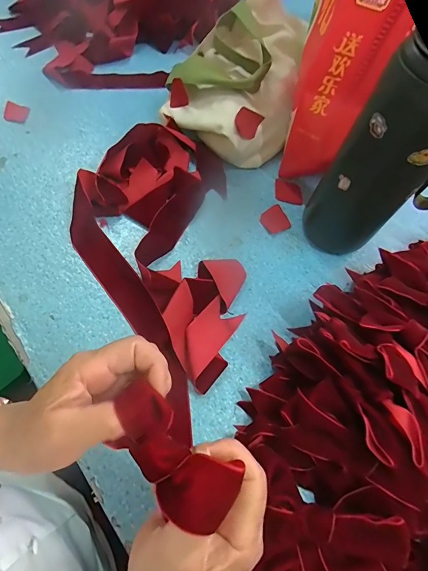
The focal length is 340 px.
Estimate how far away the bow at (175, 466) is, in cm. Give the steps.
Edge pixels: (113, 403), (232, 505)
Real size ~ 9.4 cm
Size in the image = sqrt((232 - 113)**2 + (505 - 403)**2) = 157 px
Distance from the camera = focal length * real size / size in the image = 340 * 9.4 / 157 = 20.4 cm
